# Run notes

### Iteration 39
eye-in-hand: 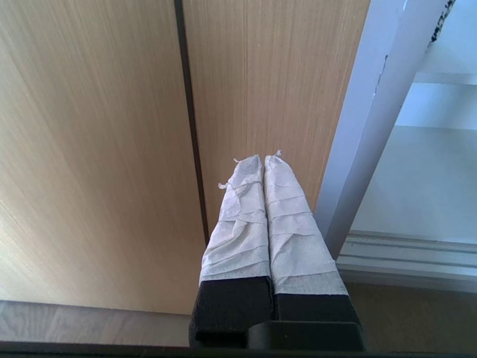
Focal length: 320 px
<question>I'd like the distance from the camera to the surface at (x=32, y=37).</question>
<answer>About 29.1 cm from the camera.</answer>

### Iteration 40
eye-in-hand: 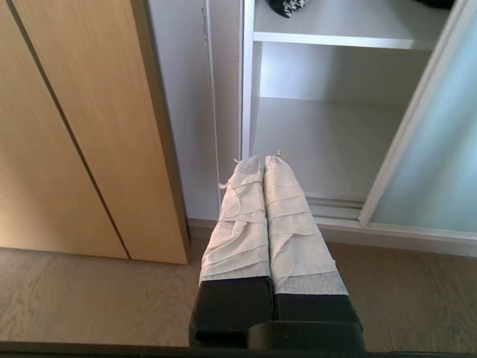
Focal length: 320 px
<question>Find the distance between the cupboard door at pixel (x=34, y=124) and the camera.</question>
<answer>That's 51.7 cm.</answer>
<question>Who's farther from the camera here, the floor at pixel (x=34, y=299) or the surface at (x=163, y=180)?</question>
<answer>My answer is the floor at pixel (x=34, y=299).</answer>
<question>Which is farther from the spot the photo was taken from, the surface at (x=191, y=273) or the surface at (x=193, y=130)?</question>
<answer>That's the surface at (x=191, y=273).</answer>
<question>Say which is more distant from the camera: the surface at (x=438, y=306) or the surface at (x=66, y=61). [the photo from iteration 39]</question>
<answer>The surface at (x=438, y=306) is deeper.</answer>
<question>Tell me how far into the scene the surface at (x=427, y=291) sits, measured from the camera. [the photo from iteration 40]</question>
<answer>Close to 82.0 cm.</answer>
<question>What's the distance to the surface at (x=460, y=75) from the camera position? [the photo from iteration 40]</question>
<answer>56.4 cm from the camera.</answer>
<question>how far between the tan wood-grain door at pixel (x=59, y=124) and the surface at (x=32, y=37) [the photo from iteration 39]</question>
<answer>Just about 10.1 cm.</answer>
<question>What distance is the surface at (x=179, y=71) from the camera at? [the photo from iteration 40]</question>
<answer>About 55.2 cm.</answer>
